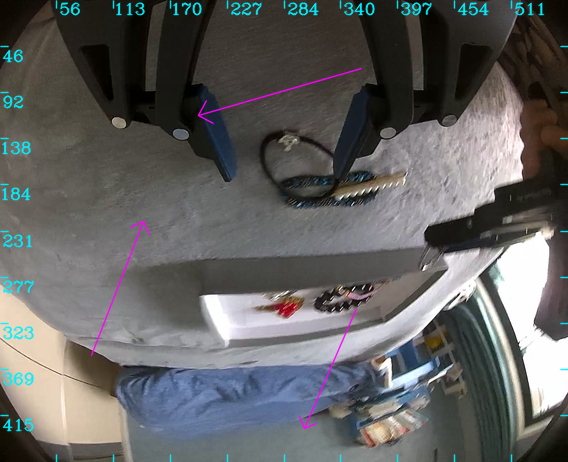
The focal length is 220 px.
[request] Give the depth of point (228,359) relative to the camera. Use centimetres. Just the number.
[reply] 54.7
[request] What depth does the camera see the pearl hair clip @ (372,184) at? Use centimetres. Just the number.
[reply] 14.7
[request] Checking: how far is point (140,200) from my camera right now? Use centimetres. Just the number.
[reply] 12.8
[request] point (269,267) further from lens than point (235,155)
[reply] Yes.
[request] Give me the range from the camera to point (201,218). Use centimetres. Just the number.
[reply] 15.3
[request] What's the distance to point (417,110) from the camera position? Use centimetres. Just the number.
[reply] 6.5
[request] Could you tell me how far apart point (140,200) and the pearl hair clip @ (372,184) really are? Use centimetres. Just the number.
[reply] 16.6
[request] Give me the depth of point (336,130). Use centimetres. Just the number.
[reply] 11.9
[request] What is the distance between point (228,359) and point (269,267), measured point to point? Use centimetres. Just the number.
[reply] 52.1
